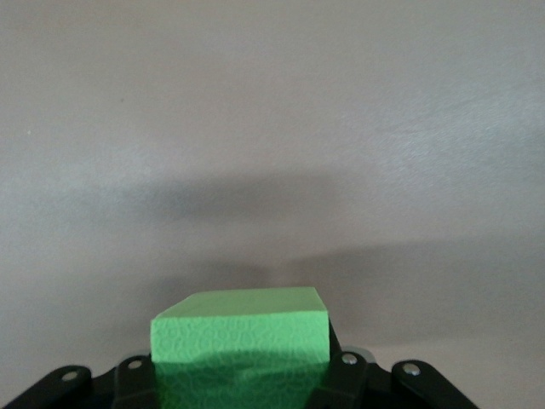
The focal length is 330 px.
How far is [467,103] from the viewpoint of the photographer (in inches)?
7.79

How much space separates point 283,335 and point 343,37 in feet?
0.595

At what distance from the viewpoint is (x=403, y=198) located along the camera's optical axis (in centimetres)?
20.9

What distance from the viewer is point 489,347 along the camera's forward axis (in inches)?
8.27

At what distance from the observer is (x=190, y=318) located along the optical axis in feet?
0.357

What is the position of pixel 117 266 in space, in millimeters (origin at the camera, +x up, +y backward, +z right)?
(-45, -245, -117)

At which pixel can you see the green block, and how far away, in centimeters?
(240, 340), 10.6 centimeters

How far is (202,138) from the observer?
0.225 m

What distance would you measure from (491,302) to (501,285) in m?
0.013

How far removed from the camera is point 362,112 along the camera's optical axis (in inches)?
8.18

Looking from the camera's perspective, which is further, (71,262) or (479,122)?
(71,262)

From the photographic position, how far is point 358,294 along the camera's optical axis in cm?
22.0

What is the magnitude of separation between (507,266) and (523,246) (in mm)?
15

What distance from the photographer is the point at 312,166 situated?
0.216m

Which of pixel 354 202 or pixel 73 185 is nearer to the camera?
pixel 354 202

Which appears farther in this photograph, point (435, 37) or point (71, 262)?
point (71, 262)

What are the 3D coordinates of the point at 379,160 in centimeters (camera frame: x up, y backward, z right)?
(2.9, -20.9, 6.7)

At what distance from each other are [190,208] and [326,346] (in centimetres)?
15.3
